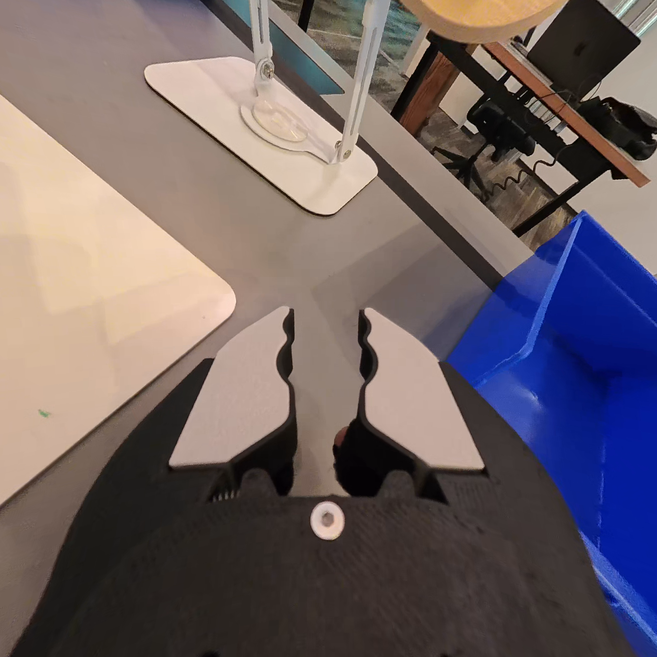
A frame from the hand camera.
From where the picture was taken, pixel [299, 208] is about 10.5 inches away.
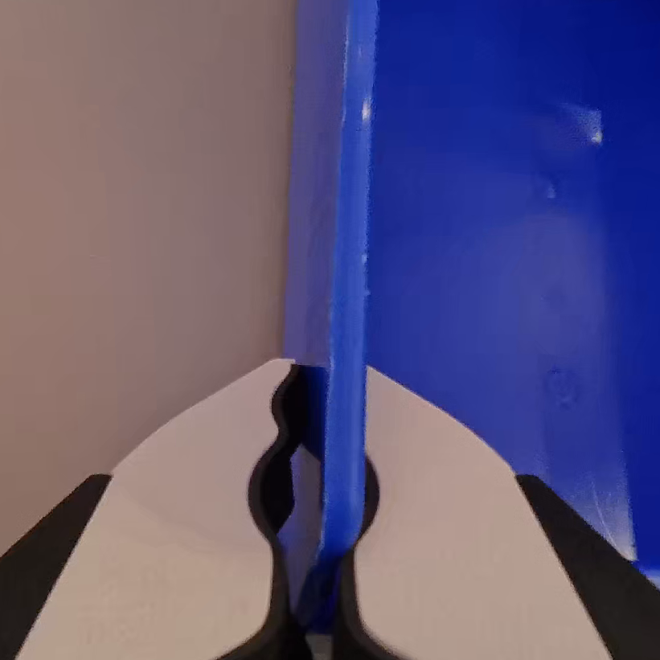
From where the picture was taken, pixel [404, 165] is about 8.9 inches away.
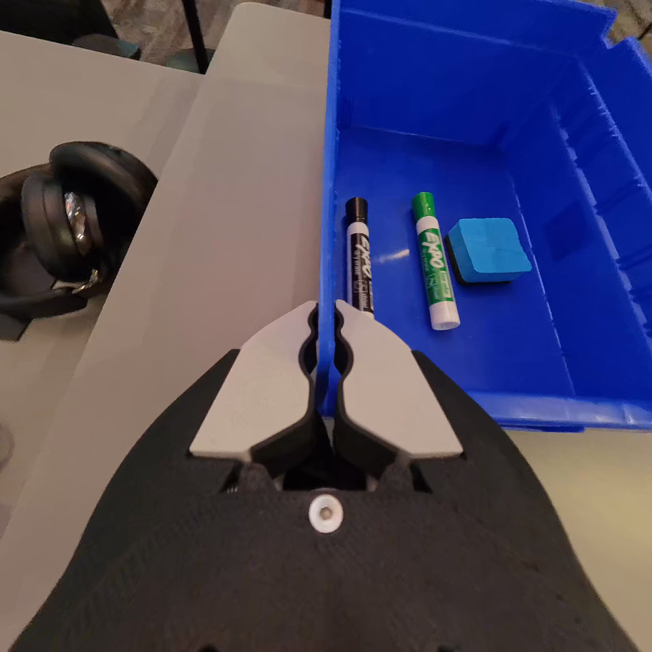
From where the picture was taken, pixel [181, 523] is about 1.9 inches away.
